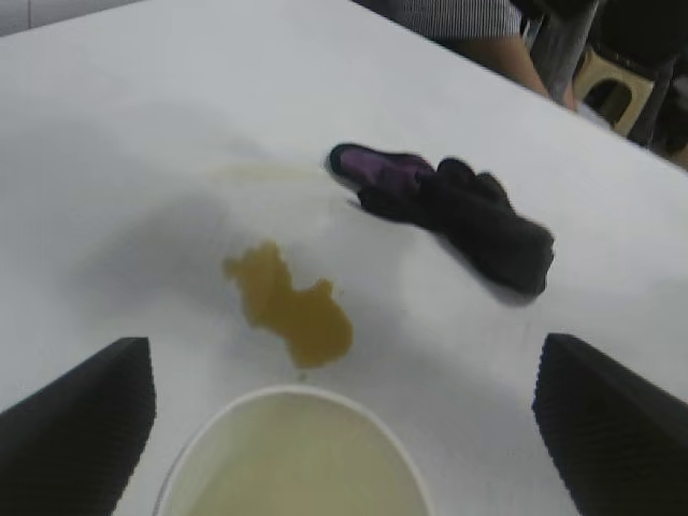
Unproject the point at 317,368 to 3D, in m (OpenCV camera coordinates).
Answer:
(-0.018, 0.066, 0.296)

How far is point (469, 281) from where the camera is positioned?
0.412m

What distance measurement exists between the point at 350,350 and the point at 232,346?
6.8 centimetres

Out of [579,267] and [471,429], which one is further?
[579,267]

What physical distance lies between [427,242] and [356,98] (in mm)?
209

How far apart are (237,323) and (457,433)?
0.133 m

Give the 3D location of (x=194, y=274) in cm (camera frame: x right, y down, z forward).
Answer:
(-8.7, 1.7, 30.8)

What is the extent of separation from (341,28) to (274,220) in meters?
0.434

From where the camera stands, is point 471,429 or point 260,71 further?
point 260,71

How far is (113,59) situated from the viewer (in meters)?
0.434

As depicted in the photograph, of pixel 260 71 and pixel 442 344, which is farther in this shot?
pixel 260 71

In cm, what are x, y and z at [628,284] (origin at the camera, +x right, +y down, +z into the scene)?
(24.0, 3.6, 48.4)

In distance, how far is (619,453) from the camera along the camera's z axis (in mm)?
93

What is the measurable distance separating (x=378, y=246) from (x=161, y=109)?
0.618 feet

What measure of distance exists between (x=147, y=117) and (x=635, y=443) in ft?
1.245

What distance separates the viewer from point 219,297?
0.304m

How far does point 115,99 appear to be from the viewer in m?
0.396

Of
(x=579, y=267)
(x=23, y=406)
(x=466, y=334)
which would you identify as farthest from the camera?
(x=579, y=267)

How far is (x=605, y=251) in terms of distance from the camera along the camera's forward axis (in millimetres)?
515

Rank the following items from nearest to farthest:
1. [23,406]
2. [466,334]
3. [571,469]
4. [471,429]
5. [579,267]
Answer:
[23,406] < [571,469] < [471,429] < [466,334] < [579,267]

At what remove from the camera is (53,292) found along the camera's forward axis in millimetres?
266

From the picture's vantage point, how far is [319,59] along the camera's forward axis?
60.5cm

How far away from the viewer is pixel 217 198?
36.2 centimetres
